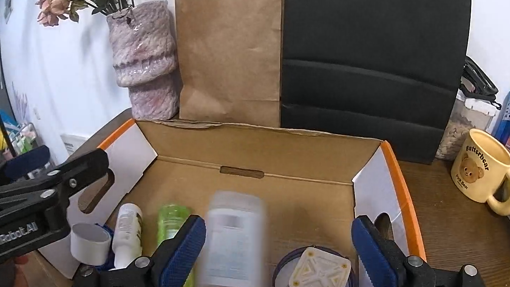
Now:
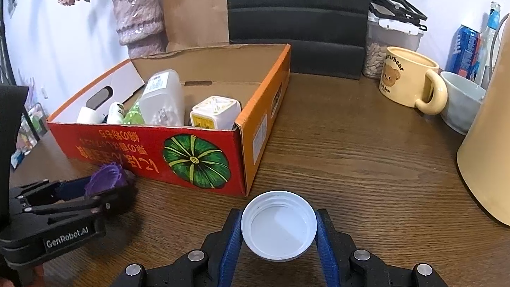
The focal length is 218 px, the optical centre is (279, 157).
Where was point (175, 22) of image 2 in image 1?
[194, 62]
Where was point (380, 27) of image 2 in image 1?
[463, 106]
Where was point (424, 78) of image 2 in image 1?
[502, 177]
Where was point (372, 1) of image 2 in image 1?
[461, 75]
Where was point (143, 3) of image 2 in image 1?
[149, 30]
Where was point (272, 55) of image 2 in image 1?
[362, 152]
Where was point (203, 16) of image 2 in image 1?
[237, 59]
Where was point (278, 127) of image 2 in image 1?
hidden
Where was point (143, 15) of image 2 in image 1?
[150, 47]
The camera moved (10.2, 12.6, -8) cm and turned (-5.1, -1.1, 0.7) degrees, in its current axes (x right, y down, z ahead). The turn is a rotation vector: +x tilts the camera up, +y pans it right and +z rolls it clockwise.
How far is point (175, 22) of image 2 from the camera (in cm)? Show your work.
Match in image 1: (194, 62)
Lens distortion: too large to triangulate
Depth by eye ≈ 40.4 cm
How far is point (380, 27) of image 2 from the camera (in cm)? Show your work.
Match in image 1: (463, 106)
Lens distortion: too large to triangulate
Depth by eye ≈ 30.0 cm
